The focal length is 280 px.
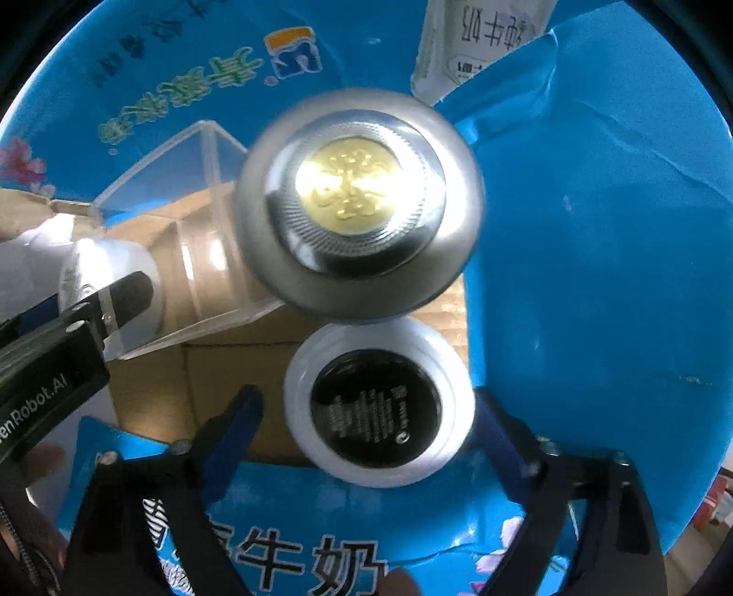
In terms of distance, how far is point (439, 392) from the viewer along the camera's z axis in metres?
0.094

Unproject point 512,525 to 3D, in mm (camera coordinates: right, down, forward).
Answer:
(66, 96, 85)

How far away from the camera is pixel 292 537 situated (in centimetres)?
10.1

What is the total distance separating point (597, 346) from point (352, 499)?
0.124m

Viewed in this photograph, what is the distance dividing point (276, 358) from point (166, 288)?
0.251 ft

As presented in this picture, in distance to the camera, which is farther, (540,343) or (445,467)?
(445,467)

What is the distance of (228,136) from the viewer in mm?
92

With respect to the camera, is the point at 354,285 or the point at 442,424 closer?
the point at 354,285

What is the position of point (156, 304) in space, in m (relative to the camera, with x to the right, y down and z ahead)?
(-0.113, -0.004, 0.122)

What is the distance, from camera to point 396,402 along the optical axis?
97 millimetres

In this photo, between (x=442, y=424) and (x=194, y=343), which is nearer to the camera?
(x=442, y=424)

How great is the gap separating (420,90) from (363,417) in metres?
0.123

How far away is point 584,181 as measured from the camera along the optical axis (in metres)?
0.062

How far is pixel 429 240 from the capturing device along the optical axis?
62 mm

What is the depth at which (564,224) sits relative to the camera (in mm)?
74

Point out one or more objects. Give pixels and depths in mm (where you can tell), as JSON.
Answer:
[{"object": "clear plastic box", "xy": [183, 239]}, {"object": "box walls", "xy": [596, 229], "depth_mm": 63}, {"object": "black base label", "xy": [378, 408], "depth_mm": 98}, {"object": "gold emblem", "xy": [360, 202], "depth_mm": 60}]

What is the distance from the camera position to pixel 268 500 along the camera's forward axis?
0.116m

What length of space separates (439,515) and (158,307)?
0.586 feet
